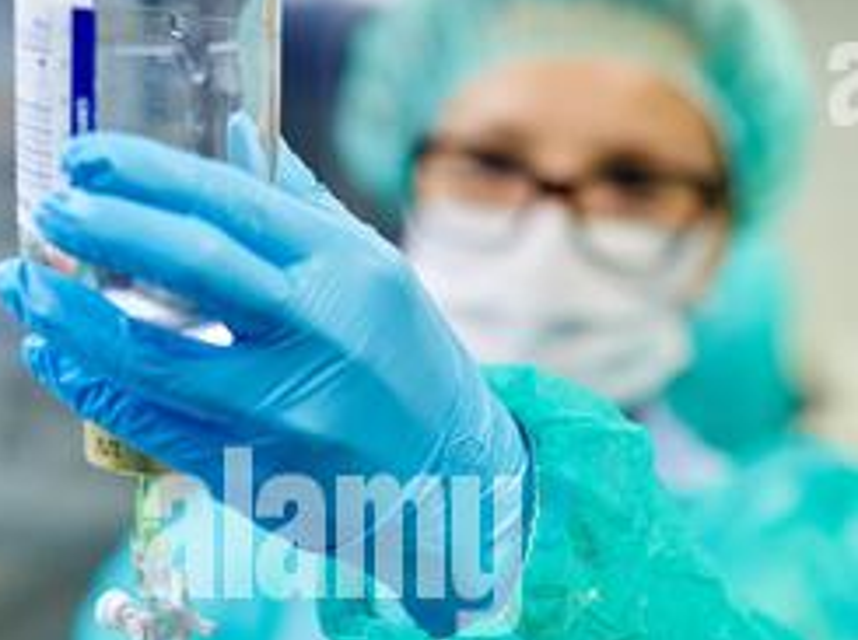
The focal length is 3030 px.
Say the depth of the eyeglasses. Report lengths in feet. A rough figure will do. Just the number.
4
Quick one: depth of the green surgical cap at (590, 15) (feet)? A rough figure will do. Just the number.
4
